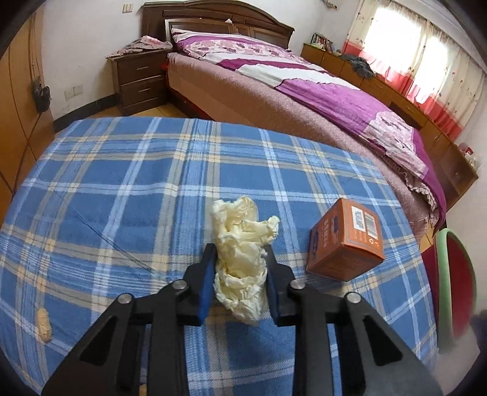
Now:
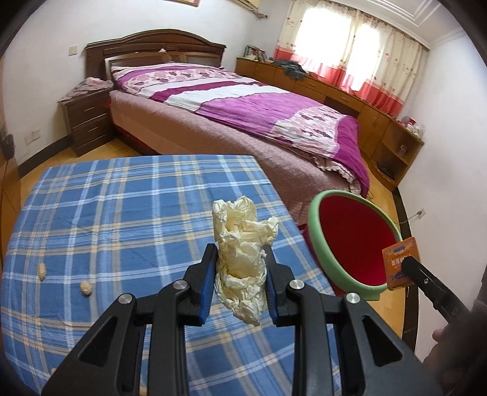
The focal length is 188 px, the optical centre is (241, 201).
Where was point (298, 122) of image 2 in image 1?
[384, 127]
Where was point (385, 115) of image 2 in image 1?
[446, 136]
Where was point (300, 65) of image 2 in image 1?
[368, 64]
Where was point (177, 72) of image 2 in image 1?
[245, 45]
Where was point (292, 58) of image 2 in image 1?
[361, 55]
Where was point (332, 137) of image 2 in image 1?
[413, 152]
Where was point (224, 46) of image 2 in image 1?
[293, 29]
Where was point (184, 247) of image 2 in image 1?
hidden
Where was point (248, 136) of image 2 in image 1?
[339, 130]
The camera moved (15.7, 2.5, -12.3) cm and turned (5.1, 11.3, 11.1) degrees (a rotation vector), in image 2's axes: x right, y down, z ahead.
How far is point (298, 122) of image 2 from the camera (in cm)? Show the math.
Match in image 1: (384, 127)
Lens distortion: too large to triangulate
Estimated depth ≈ 92.5 cm
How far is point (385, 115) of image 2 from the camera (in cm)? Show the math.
Match in image 1: (446, 136)
Lens distortion: too large to triangulate
Estimated depth ≈ 182.6 cm
